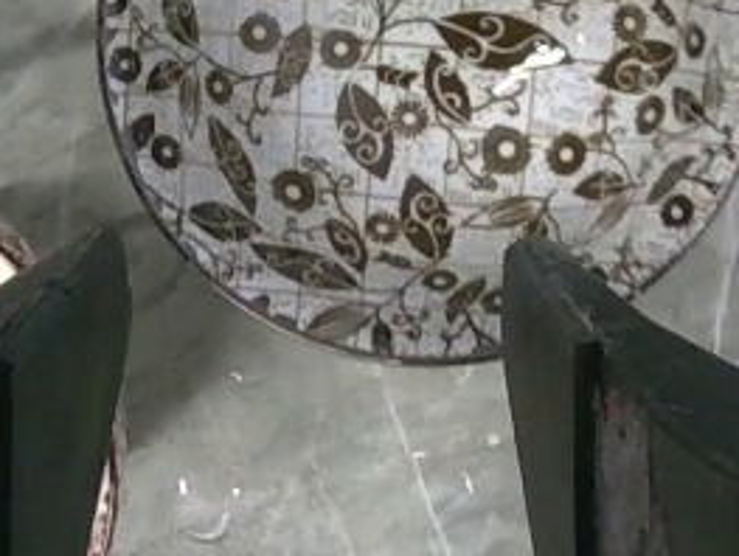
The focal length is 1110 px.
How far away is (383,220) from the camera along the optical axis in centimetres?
23.5

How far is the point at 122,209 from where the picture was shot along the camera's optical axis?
0.866ft

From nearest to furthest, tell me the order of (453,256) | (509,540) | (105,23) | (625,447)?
(625,447), (105,23), (453,256), (509,540)

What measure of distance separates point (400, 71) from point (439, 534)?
0.113 m

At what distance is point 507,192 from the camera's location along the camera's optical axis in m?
0.234

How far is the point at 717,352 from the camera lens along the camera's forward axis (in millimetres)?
258

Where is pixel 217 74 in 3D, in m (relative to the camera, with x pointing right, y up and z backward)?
(-0.031, 0.042, -0.225)

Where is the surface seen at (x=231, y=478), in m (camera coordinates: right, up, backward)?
(-0.034, -0.048, -0.279)

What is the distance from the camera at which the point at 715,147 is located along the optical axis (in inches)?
7.59

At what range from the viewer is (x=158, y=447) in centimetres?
27.9

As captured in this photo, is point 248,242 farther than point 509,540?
No

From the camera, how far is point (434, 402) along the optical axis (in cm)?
26.8

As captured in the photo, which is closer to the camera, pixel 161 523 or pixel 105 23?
pixel 105 23

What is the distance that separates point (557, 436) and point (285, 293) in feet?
0.325

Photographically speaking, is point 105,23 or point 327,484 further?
point 327,484

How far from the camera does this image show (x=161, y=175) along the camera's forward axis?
0.671 feet

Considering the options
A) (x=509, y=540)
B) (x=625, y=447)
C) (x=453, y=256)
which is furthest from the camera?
(x=509, y=540)

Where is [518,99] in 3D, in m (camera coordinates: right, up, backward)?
(0.032, 0.038, -0.235)

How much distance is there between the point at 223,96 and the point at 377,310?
5.6 centimetres

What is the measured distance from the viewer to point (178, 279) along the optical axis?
267 mm

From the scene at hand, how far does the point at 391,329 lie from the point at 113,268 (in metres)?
0.076

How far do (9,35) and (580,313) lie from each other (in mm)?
189

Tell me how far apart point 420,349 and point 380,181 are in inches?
1.87
